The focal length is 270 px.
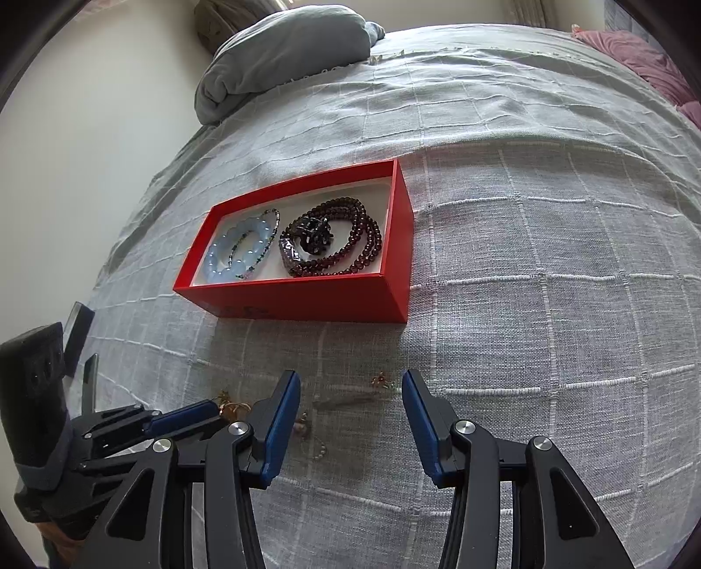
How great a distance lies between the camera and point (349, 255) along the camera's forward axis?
0.158 m

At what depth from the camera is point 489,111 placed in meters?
0.223

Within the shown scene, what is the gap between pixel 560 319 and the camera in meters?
0.126

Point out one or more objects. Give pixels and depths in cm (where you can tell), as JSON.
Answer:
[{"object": "bunched grey blanket", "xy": [285, 57]}, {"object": "thin chain", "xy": [346, 401]}, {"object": "red box", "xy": [307, 302], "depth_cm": 16.1}, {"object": "stud", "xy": [381, 381], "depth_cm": 15.5}]

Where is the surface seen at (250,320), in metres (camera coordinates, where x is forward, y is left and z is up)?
(0.213, 0.084, -0.010)

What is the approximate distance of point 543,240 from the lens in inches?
5.85

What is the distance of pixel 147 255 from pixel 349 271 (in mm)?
462

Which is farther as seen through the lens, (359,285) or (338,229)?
(338,229)

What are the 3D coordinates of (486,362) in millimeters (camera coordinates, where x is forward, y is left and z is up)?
(135, -75, -30)

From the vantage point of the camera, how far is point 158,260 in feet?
1.174

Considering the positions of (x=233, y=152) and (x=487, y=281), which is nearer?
(x=487, y=281)

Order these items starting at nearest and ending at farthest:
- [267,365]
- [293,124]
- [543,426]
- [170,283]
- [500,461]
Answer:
[500,461] < [543,426] < [267,365] < [170,283] < [293,124]

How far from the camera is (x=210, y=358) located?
0.216 m

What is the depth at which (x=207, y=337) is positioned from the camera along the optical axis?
228 mm

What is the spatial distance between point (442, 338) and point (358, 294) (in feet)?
0.183

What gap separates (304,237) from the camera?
0.162 m

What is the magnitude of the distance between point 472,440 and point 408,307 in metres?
0.104

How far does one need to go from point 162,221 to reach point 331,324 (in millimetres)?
493
